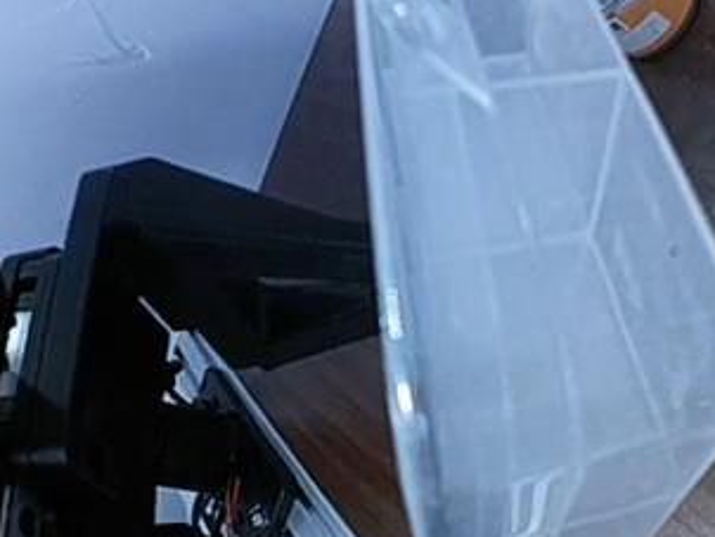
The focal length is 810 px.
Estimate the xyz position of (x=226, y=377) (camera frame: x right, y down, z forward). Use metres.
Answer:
(-0.109, 0.090, 0.655)

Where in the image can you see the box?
[543,292]

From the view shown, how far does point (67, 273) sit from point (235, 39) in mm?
592

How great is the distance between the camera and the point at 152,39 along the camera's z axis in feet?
2.234

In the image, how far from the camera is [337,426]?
1.610ft

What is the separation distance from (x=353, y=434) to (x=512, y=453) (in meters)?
0.400

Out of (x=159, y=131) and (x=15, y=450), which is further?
(x=159, y=131)

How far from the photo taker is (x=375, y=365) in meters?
0.469

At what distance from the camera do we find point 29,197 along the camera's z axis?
0.675m

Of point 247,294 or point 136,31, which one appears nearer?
point 247,294

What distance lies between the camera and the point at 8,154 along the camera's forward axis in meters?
0.657

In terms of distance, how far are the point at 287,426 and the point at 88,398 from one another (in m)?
0.405

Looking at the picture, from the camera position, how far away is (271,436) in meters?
0.563

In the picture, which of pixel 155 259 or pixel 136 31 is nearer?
pixel 155 259

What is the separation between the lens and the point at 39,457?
13.9 cm

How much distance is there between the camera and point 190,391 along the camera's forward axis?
0.701m

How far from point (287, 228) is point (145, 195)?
0.104ft

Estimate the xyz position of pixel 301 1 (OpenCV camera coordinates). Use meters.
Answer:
(-0.055, -0.249, 0.725)
